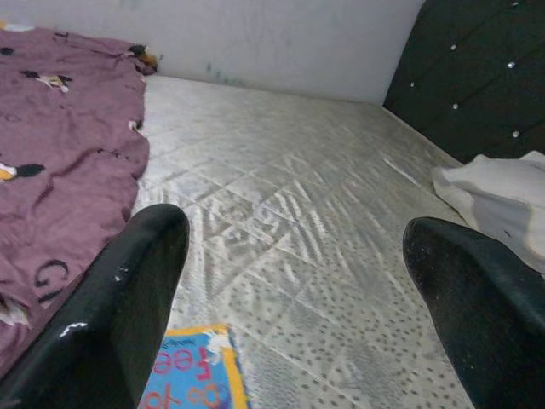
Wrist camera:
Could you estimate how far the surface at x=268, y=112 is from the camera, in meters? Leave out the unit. 1.287
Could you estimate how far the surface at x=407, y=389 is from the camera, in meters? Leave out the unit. 0.472
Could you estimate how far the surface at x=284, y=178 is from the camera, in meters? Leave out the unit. 0.887
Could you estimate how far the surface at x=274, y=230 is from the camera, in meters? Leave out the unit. 0.700
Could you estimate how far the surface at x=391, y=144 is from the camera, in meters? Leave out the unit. 1.296
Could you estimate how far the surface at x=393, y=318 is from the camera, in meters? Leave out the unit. 0.574
